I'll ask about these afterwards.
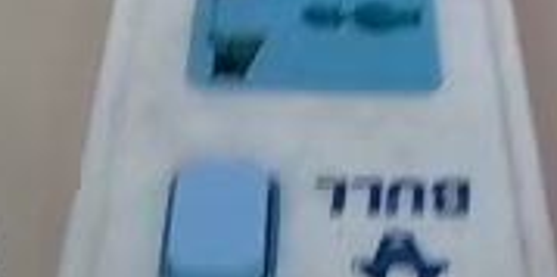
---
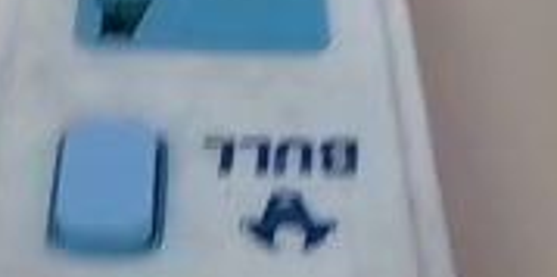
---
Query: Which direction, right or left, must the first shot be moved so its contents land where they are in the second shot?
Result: Left.
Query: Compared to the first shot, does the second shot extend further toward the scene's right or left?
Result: Right.
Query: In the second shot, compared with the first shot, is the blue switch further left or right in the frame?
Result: Left.
